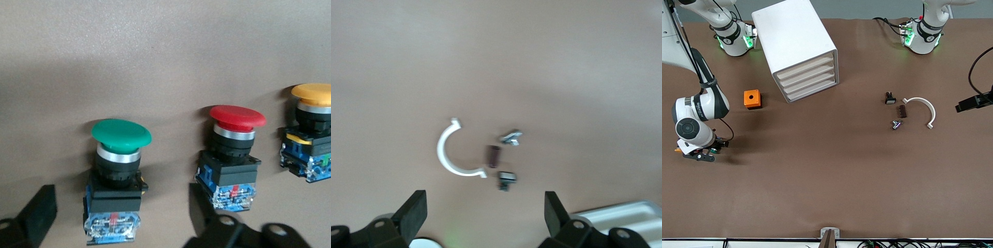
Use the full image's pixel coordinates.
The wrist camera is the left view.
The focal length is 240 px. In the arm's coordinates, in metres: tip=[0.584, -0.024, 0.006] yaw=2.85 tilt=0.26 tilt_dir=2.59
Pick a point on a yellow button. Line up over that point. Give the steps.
Yellow button: pixel (310, 132)
Spot straight below the gripper: (122, 188)
Error right in the image ≈ 0.153 m
Error up in the image ≈ 0.029 m
Image right, in the arm's axes = (cos(yaw), sin(yaw)) = (cos(2.85), sin(2.85)) = (-0.958, 0.287)
Image up, in the arm's axes = (-sin(yaw), cos(yaw)) = (-0.287, -0.958)
Move = error right · image right + error up · image up = 0.153 · (-0.958, 0.287) + 0.029 · (-0.287, -0.958) = (-0.155, 0.016) m
New position = tip + move = (0.584, -0.024) + (-0.155, 0.016) = (0.429, -0.008) m
Distance to move = √((-0.155)² + 0.016²) = 0.156 m
Already lined up (within 0.02 m)? 0.156 ≥ 0.02, so no
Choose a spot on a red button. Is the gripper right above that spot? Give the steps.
Red button: pixel (233, 157)
Spot straight below the gripper: (122, 188)
Error right in the image ≈ 0.077 m
Error up in the image ≈ 0.020 m
Image right, in the arm's axes = (cos(yaw), sin(yaw)) = (cos(2.85), sin(2.85)) = (-0.958, 0.287)
Image up, in the arm's axes = (-sin(yaw), cos(yaw)) = (-0.287, -0.958)
Move = error right · image right + error up · image up = 0.077 · (-0.958, 0.287) + 0.020 · (-0.287, -0.958) = (-0.080, 0.003) m
New position = tip + move = (0.584, -0.024) + (-0.080, 0.003) = (0.504, -0.021) m
Distance to move = √((-0.080)² + 0.003²) = 0.080 m
Lined up (within 0.02 m)? 0.080 ≥ 0.02, so no
